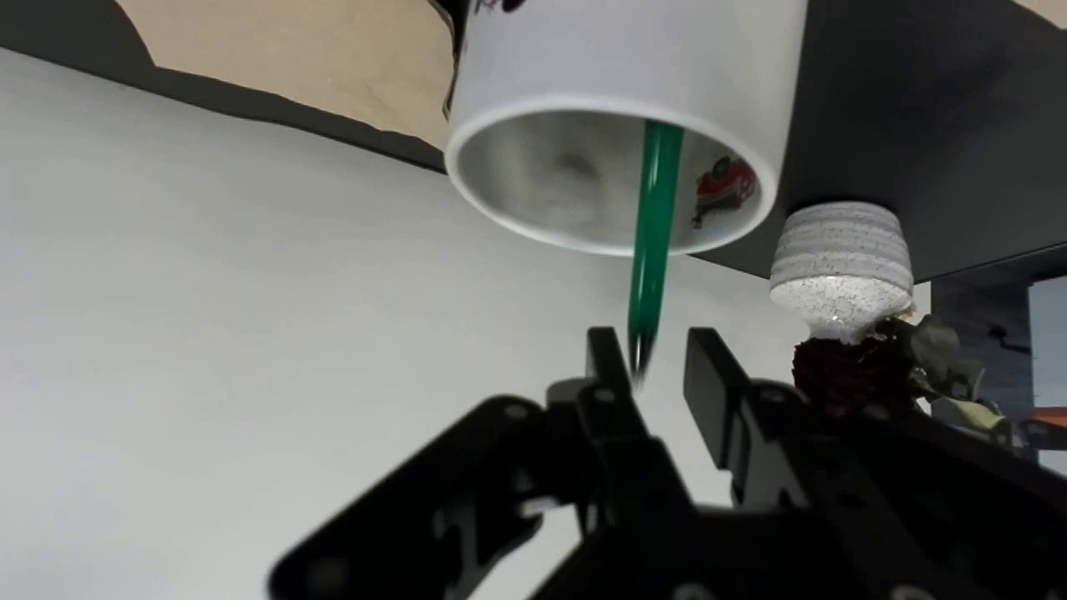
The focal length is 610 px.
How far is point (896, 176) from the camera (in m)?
0.319
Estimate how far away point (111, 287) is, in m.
0.453
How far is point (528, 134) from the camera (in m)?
0.193
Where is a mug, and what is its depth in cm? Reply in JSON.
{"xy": [576, 69], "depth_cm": 12.6}
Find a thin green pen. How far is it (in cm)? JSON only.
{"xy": [650, 263], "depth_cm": 16.3}
